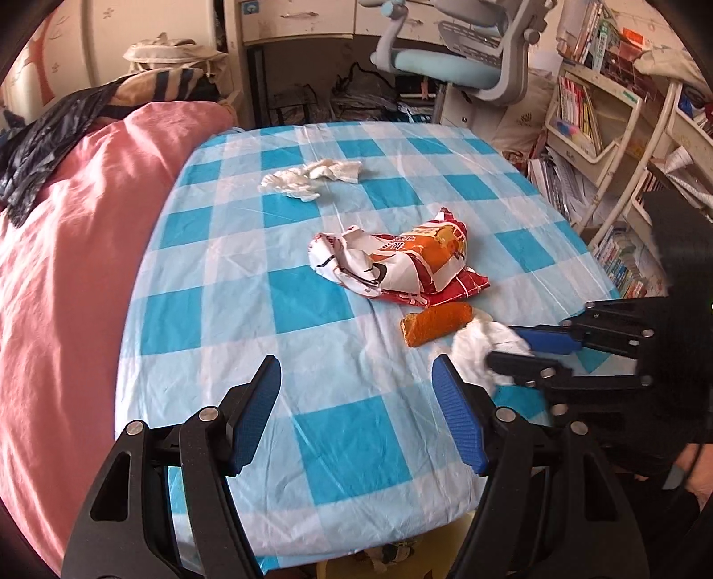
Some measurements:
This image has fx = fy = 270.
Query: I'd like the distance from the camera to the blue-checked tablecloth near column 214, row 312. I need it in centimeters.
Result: 18.4
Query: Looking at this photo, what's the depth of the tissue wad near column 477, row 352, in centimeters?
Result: 16.1
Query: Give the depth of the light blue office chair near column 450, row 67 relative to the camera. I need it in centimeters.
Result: 47.5
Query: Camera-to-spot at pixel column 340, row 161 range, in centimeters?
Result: 32.0
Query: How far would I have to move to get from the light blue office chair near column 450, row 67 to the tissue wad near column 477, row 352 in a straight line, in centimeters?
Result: 68.0
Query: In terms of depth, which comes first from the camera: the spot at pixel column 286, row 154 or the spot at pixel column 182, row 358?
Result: spot at pixel column 182, row 358
